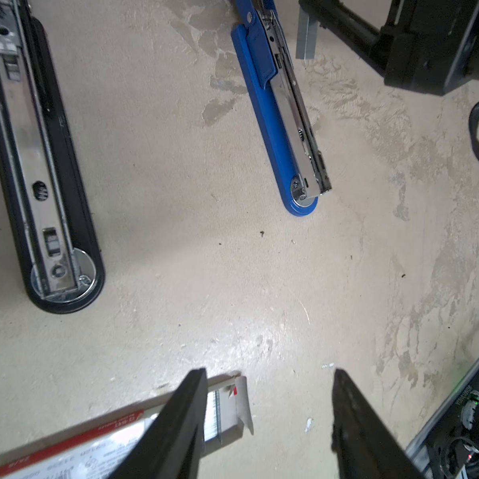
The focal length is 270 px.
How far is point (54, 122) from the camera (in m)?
0.15
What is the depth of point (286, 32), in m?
0.25
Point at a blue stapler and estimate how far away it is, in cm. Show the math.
Pixel: (257, 35)
Endpoints: (255, 112), (301, 97)
Size in the image = sqrt((301 - 255)**2 + (112 - 97)**2) = 48 px
Real size ~ 3.9 cm
Depth = focal length * real size / size in the image = 270 * 3.9 / 48 = 21.9 cm
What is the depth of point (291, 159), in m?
0.23
